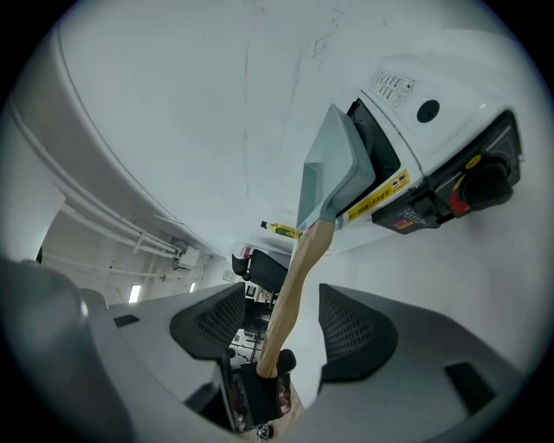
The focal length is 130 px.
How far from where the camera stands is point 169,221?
70.65 inches

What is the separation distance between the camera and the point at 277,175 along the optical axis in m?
0.456

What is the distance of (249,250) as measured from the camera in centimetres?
170.5

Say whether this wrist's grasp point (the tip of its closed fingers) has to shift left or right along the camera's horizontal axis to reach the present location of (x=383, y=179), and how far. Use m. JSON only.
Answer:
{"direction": "right", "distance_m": 0.106}

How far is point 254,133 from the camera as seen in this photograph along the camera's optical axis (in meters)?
0.320

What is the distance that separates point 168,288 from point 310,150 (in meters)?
5.365

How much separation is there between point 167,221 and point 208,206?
5.539 feet

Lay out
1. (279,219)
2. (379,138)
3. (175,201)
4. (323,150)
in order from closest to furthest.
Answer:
(379,138) → (323,150) → (279,219) → (175,201)

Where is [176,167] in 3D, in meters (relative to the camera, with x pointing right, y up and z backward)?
(-0.527, 0.281, -0.525)

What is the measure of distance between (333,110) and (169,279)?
5266mm

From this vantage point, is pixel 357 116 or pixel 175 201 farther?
pixel 175 201

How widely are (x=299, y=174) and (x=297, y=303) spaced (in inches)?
15.76

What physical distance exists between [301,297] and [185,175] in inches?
30.50

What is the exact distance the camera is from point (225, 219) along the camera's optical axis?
3.366 feet

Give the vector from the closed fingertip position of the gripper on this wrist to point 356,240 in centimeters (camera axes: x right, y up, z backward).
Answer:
(12.0, 2.6, -7.3)

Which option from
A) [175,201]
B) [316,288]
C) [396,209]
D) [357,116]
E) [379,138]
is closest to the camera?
[396,209]

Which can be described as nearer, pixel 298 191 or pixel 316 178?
pixel 316 178

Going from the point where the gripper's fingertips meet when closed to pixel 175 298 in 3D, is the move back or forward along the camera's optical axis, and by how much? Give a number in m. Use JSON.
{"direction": "back", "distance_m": 0.056}

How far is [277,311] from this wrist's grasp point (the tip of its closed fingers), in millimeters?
31

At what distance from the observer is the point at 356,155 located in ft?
0.359

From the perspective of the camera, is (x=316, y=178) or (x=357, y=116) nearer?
(x=357, y=116)

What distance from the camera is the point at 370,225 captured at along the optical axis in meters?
0.128

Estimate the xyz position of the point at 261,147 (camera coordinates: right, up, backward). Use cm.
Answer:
(-5.7, 22.9, -36.0)

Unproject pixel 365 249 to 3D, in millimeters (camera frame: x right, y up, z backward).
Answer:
(148, -46, -202)

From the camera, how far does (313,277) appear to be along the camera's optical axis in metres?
0.374

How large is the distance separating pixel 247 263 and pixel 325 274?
1139mm

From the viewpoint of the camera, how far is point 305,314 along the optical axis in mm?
329
